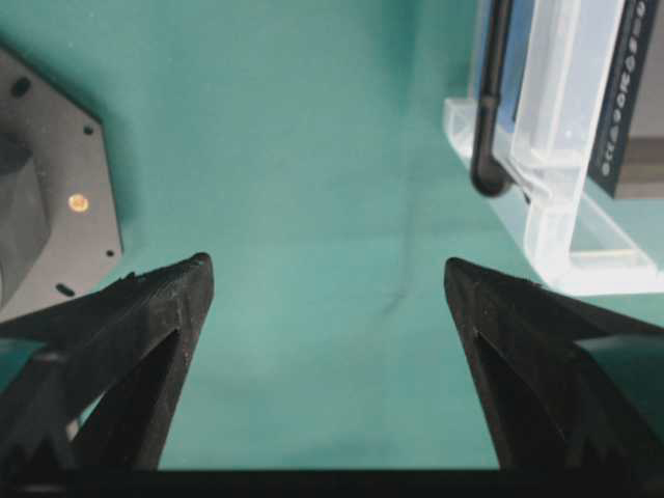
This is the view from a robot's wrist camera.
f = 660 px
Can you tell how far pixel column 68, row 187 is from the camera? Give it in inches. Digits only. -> 15.3
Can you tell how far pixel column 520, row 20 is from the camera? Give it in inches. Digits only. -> 11.8
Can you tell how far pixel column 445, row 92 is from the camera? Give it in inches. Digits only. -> 15.3
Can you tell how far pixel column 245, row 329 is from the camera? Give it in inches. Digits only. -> 18.2
